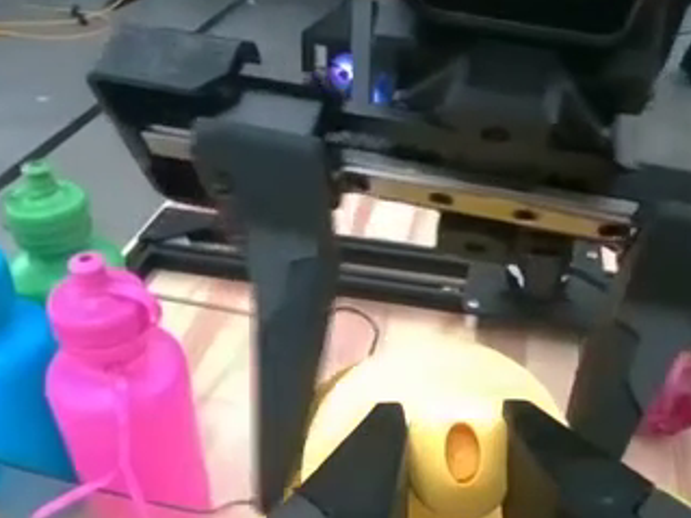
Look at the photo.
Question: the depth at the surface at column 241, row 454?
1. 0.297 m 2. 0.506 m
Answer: 2

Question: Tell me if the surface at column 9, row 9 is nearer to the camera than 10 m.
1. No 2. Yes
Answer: 2

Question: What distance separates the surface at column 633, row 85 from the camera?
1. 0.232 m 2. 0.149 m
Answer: 2

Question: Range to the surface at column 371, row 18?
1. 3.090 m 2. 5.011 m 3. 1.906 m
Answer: 3

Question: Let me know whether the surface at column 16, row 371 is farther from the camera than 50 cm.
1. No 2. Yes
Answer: 1

